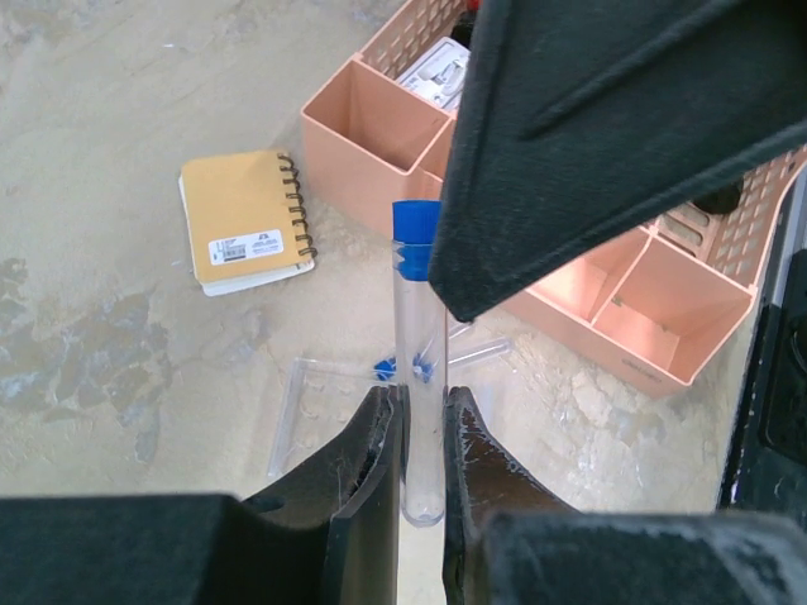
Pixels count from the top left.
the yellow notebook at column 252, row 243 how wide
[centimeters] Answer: 8.1 cm or so.
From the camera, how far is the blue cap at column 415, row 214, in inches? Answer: About 4.6 in.
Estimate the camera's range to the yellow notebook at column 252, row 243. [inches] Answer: Estimated at 15.4 in.
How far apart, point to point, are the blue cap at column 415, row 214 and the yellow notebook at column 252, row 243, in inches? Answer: It's about 12.2 in.
